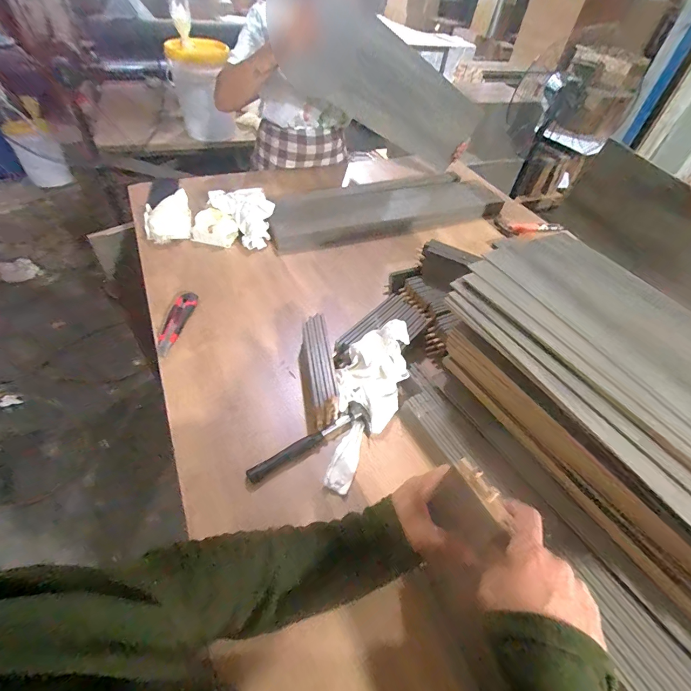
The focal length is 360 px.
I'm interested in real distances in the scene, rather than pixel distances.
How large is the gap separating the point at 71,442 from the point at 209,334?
3.599 ft

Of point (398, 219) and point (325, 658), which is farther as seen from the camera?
point (398, 219)

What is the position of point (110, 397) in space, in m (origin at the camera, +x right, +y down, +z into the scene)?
(-1.007, 0.221, 1.555)

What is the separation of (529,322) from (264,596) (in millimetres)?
559

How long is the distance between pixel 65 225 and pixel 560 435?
8.402 feet

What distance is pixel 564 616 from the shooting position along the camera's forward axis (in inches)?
10.01

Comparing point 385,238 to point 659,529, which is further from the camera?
point 385,238

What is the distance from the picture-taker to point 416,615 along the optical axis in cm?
45.3

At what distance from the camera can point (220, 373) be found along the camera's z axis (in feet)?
2.38

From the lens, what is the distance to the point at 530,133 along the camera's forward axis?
1877 mm

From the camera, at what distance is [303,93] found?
1077mm

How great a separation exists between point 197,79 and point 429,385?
6.723 ft

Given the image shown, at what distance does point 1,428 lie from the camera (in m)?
1.46

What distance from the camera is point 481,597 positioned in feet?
0.93

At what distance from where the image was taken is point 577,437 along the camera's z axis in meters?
0.62

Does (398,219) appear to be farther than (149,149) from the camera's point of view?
No

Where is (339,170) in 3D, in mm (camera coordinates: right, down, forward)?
(-23, -645, 1337)

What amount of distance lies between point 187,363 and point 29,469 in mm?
1170

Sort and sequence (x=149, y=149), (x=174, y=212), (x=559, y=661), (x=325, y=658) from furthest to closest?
1. (x=149, y=149)
2. (x=174, y=212)
3. (x=325, y=658)
4. (x=559, y=661)

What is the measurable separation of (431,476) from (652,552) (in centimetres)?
41.6

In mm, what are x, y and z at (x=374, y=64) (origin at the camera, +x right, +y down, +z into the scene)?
(88, -836, 1081)

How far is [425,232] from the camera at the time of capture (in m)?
1.09

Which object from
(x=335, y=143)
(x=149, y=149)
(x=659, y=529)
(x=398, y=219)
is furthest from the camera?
(x=149, y=149)
